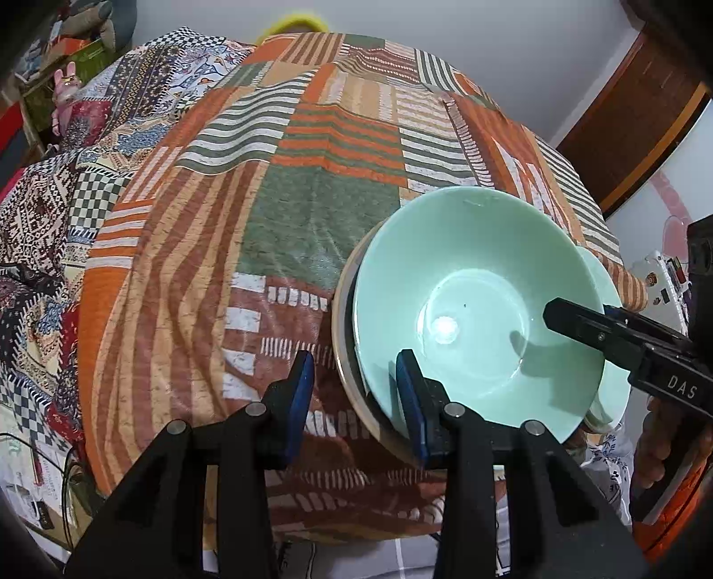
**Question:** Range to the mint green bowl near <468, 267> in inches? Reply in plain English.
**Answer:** Its depth is about 6.2 inches.

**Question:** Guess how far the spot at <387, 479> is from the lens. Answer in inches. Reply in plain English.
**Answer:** The camera is 4.6 inches from the spot at <387, 479>.

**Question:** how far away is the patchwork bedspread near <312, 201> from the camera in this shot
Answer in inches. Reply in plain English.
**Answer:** It's about 7.3 inches away.

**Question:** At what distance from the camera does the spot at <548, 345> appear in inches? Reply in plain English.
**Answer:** It's about 5.6 inches away.

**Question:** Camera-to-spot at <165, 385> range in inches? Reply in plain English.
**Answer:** It's 4.3 inches away.

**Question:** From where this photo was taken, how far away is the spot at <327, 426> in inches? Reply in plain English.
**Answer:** 5.0 inches from the camera.

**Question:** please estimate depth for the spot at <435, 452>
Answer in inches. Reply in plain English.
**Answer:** The spot at <435, 452> sits about 2.5 inches away.

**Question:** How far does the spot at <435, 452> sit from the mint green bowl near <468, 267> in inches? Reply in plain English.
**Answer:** About 4.7 inches, straight-line.

